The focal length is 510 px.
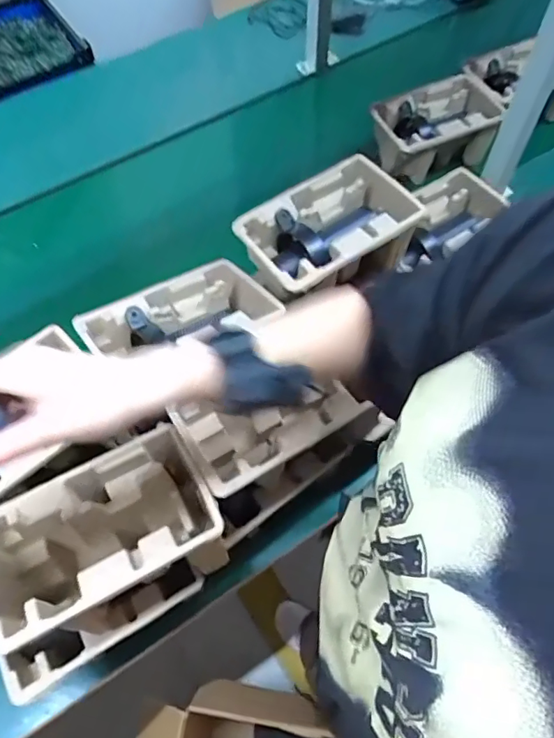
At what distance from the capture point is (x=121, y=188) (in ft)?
4.038

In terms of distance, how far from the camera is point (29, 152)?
1523mm

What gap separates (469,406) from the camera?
0.278m

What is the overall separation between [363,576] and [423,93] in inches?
38.40

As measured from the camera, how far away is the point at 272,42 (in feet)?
4.602

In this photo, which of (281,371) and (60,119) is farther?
(60,119)

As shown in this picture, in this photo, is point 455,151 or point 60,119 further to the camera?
point 60,119

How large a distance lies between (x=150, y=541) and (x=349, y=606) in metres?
0.192

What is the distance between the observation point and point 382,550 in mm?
329

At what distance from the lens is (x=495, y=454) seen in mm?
254

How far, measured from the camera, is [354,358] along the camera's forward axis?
42.2cm

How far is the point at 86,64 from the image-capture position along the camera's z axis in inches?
55.89

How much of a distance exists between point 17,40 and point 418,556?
1808 millimetres

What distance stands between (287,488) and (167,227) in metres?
0.990

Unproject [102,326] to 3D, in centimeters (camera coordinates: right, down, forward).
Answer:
(-21.4, -5.1, 61.8)

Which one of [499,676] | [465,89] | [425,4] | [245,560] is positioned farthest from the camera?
[425,4]

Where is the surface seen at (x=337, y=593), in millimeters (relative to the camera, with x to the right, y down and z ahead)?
(54, 199, 447)

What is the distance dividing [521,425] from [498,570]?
0.231ft

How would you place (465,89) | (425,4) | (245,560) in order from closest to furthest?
1. (245,560)
2. (465,89)
3. (425,4)

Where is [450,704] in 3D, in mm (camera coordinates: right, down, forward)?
(87, 169, 252)

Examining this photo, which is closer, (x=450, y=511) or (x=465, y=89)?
(x=450, y=511)

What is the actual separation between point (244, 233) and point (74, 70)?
1.161 m

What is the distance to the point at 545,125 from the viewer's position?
107.9 cm
